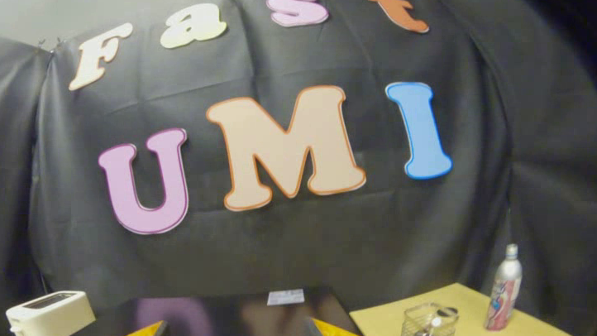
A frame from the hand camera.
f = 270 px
- At what distance from the camera does the small white pop-up toaster at pixel (x=50, y=323) appear in inches? A rough figure will do. Digits only.
= 11
- The spot at pixel (x=322, y=71) nearer to the lens than the spot at pixel (x=217, y=319)?
= Nope
- How far do you reckon the spot at pixel (x=199, y=20) is from the spot at pixel (x=217, y=319) in inches? A rough figure will do. Digits only.
= 37
- Tell me the distance between the small white pop-up toaster at pixel (x=50, y=323) and the spot at pixel (x=17, y=229). (Unit: inches) A rough figure will do. Digits only.
= 20
- Looking at this photo, what's the depth of the spot at pixel (x=199, y=20) in inches? A rough figure will do. Digits only.
= 29
- Find the distance between the spot at pixel (x=17, y=229) and the camera. (Unit: inches) A rough figure will do. Digits only.
= 20
